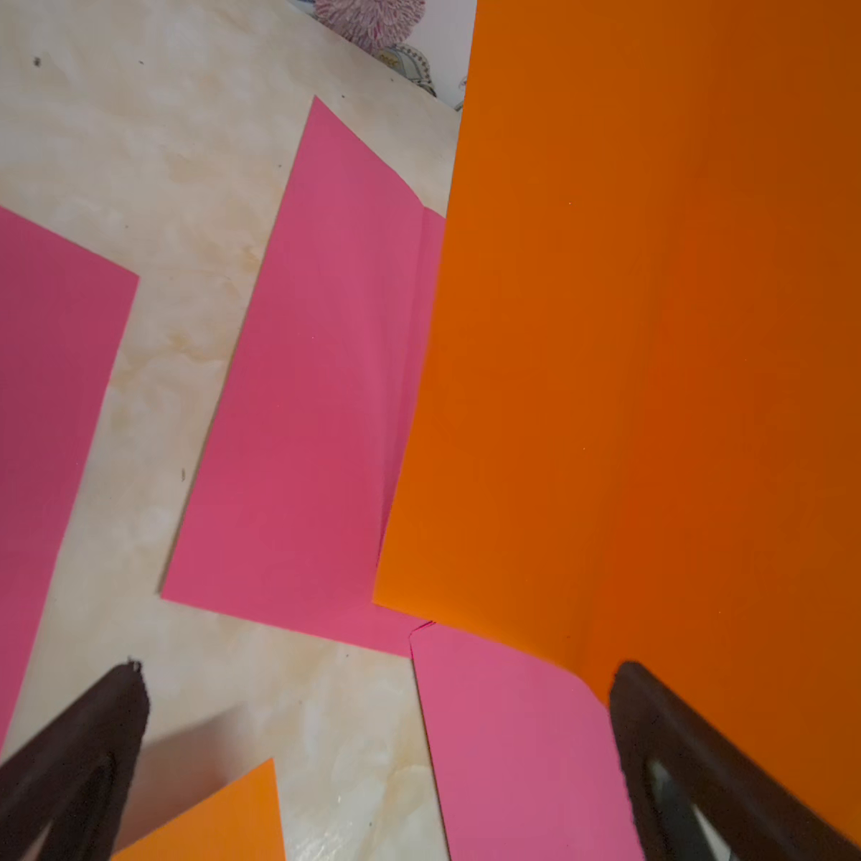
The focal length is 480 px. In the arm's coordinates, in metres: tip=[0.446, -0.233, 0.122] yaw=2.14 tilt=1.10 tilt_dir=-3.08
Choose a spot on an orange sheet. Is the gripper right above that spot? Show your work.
Orange sheet: at (231, 826)
Going straight down, the gripper lands at: (164, 675)
Offset right in the picture ≈ 0.024 m
Offset up in the picture ≈ -0.041 m
Picture right, in the arm's axes = (cos(yaw), sin(yaw)) = (cos(2.14), sin(2.14)) = (-0.539, 0.842)
Picture up, in the arm's axes = (-sin(yaw), cos(yaw)) = (-0.842, -0.539)
Move = offset right × picture right + offset up × picture up = 0.024 × (-0.539, 0.842) + (-0.041) × (-0.842, -0.539) = (0.022, 0.042) m
New position = tip + move = (0.446, -0.233) + (0.022, 0.042) = (0.468, -0.191) m
Length of the move = √(0.022² + 0.042²) = 0.047 m
Lined up (within 0.02 m)? 0.047 ≥ 0.02, so no
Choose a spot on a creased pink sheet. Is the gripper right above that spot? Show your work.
Creased pink sheet: at (279, 542)
Going straight down, the gripper lands at: (164, 675)
Offset right in the picture ≈ 0.041 m
Offset up in the picture ≈ 0.049 m
Picture right, in the arm's axes = (cos(yaw), sin(yaw)) = (cos(2.14), sin(2.14)) = (-0.539, 0.842)
Picture up, in the arm's axes = (-sin(yaw), cos(yaw)) = (-0.842, -0.539)
Move = offset right × picture right + offset up × picture up = 0.041 × (-0.539, 0.842) + 0.049 × (-0.842, -0.539) = (-0.063, 0.008) m
New position = tip + move = (0.446, -0.233) + (-0.063, 0.008) = (0.383, -0.225) m
Length of the move = √((-0.063)² + 0.008²) = 0.064 m
Lined up (within 0.02 m)? 0.064 ≥ 0.02, so no
